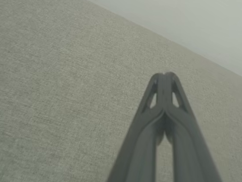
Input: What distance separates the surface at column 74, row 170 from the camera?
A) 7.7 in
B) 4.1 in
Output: A)
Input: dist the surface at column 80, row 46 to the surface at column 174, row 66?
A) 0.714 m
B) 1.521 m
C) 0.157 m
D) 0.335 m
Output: C)
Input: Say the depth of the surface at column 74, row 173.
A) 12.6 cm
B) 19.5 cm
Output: B)
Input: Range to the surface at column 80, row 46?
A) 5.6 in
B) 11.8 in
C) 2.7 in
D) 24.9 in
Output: B)
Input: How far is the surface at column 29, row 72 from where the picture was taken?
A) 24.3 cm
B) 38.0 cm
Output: A)
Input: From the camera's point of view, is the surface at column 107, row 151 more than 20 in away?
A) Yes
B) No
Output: B)
